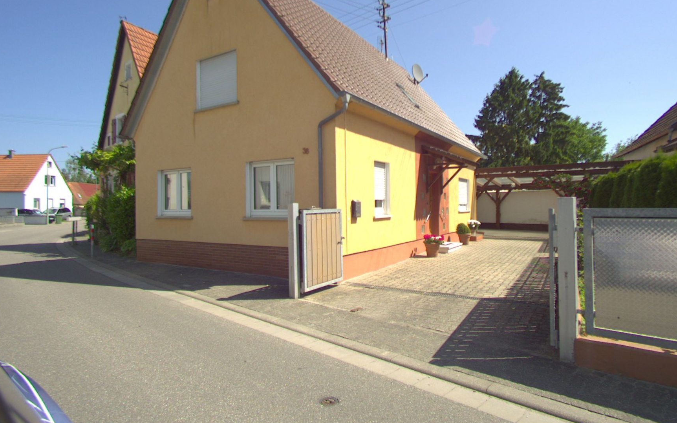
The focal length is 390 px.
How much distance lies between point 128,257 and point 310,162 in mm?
8350

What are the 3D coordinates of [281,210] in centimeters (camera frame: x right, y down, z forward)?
(-128, -2, 891)

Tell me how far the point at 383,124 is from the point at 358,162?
5.24ft

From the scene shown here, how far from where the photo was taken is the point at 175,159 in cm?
1038

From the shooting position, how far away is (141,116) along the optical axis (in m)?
11.2

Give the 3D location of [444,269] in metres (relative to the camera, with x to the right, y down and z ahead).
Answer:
(2.54, 1.34, 9.36)

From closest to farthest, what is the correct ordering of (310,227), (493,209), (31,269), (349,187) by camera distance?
(310,227), (349,187), (31,269), (493,209)

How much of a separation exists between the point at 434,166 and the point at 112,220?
10543 mm

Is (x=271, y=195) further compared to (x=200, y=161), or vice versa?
(x=200, y=161)

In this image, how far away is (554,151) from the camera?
45.4 m

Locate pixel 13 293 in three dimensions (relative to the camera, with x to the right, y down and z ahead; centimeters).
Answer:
(-610, 150, 756)

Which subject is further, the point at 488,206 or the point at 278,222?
the point at 488,206

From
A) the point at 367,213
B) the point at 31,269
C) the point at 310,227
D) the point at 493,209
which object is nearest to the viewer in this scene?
the point at 310,227

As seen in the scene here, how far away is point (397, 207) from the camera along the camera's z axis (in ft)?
32.6

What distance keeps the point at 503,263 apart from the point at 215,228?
729 centimetres

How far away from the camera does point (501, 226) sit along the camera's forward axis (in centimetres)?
2134

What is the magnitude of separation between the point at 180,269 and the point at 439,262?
266 inches

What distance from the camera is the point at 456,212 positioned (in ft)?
47.1

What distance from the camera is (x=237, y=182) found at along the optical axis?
9.10 metres

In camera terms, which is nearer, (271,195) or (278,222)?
(278,222)

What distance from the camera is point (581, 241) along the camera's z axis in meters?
3.61

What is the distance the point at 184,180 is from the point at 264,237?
3.64 meters

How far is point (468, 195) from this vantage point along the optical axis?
16.1 metres
